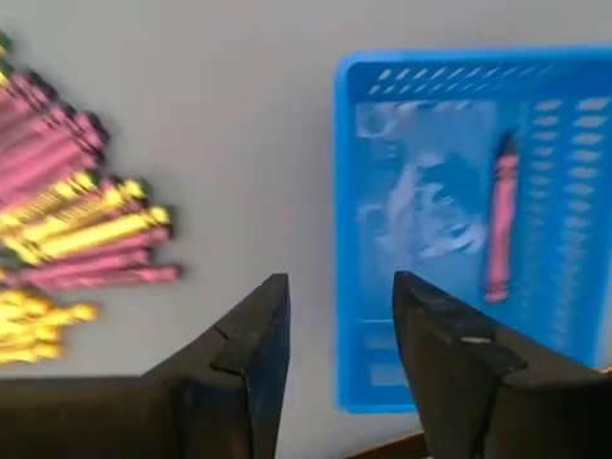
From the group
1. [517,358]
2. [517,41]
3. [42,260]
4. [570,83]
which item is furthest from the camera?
[42,260]

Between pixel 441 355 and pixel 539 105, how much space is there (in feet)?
0.55

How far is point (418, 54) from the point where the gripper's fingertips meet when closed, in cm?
9.3

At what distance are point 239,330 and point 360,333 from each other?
16.7 cm

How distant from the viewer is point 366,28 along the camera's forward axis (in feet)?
0.64

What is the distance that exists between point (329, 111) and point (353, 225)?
0.196 feet

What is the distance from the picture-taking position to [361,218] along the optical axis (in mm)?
220

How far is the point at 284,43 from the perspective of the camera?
0.20 metres

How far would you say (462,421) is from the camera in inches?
2.79

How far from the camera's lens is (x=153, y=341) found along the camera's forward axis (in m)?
0.24

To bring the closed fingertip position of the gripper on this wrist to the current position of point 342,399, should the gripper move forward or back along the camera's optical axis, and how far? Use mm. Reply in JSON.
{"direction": "forward", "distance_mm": 73}

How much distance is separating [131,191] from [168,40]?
0.252 ft

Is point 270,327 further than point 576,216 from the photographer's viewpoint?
No

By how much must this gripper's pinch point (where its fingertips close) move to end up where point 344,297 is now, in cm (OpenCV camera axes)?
(0.7, 1.0, 6.3)

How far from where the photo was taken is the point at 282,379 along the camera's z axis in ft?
0.30

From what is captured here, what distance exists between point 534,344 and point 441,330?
0.01 meters

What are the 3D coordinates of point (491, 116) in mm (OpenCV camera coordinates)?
(92, -56, 204)

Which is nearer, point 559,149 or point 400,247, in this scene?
point 559,149

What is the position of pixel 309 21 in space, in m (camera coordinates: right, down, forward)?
(0.002, -0.099, 0.195)

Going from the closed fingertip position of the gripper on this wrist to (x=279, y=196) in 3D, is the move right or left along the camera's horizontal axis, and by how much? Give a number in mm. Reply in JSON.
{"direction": "left", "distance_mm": 23}

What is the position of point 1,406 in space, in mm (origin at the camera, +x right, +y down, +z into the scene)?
(-26, 15, 34)

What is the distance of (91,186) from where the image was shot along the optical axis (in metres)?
0.21

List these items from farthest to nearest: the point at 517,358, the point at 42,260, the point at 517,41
the point at 42,260, the point at 517,41, the point at 517,358

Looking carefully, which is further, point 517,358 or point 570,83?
point 570,83

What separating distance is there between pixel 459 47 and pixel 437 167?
0.189 ft

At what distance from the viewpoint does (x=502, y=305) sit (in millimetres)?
226

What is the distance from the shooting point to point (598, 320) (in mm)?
171
